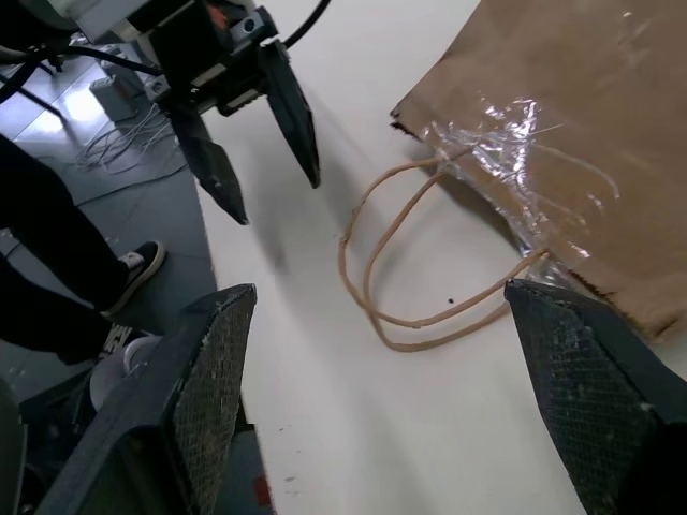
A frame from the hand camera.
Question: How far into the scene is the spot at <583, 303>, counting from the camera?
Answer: The depth is 0.077 meters.

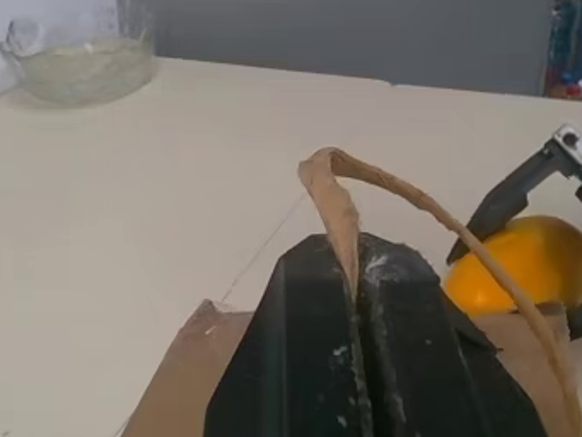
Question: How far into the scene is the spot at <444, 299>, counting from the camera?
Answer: The depth is 0.076 meters.

